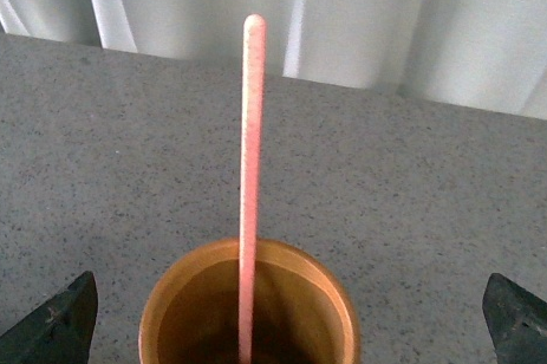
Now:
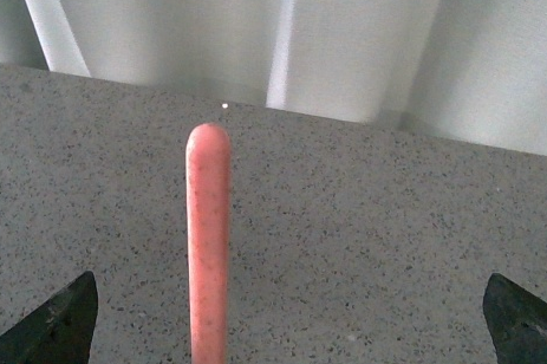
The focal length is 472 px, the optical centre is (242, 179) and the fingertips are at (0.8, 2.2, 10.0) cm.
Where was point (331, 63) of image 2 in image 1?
[336, 35]
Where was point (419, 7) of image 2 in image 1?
out of view
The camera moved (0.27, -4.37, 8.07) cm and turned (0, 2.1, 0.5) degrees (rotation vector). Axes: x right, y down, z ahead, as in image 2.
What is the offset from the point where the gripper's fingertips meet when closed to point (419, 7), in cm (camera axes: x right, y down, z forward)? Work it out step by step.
Same point in image 1: out of view, so can't triangulate
Estimated depth ≈ 30.5 cm
Right of the camera ≈ 11.6 cm
Down from the camera ≈ -11.2 cm
Offset = (right, down, depth) - fingertips = (11.6, -11.2, 30.5) - (0.8, 2.2, 10.0) = (10.8, -13.4, 20.5) cm
Between the fingers? no
